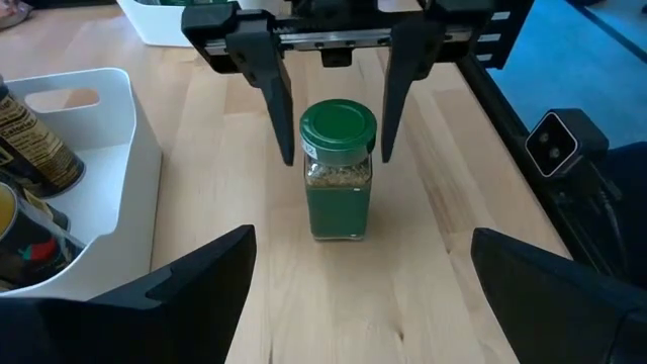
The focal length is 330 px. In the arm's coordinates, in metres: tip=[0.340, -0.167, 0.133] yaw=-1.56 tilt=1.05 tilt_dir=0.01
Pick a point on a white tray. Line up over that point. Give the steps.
White tray: at (111, 117)
Spot straight below the gripper: (345, 350)
Offset right in the picture ≈ -0.213 m
Offset up in the picture ≈ 0.190 m
Picture right, in the arm's axes = (cos(yaw), sin(yaw)) = (cos(-1.56), sin(-1.56)) = (0.011, -1.000)
Picture up, in the arm's axes = (-sin(yaw), cos(yaw)) = (1.000, 0.011)
Move = offset right × picture right + offset up × picture up = -0.213 × (0.011, -1.000) + 0.190 × (1.000, 0.011) = (0.188, 0.215) m
New position = tip + move = (0.340, -0.167) + (0.188, 0.215) = (0.528, 0.048) m
Distance to move = √(0.188² + 0.215²) = 0.286 m
Lined up to begin with (within 0.02 m)? 0.286 ≥ 0.02, so no
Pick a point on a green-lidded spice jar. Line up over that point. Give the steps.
Green-lidded spice jar: at (338, 120)
Spot straight below the gripper: (345, 350)
Offset right in the picture ≈ -0.004 m
Offset up in the picture ≈ 0.094 m
Picture right, in the arm's axes = (cos(yaw), sin(yaw)) = (cos(-1.56), sin(-1.56)) = (0.011, -1.000)
Picture up, in the arm's axes = (-sin(yaw), cos(yaw)) = (1.000, 0.011)
Move = offset right × picture right + offset up × picture up = -0.004 × (0.011, -1.000) + 0.094 × (1.000, 0.011) = (0.094, 0.005) m
New position = tip + move = (0.340, -0.167) + (0.094, 0.005) = (0.434, -0.162) m
Distance to move = √(0.094² + 0.005²) = 0.094 m
Lined up to begin with (within 0.02 m)? 0.094 ≥ 0.02, so no
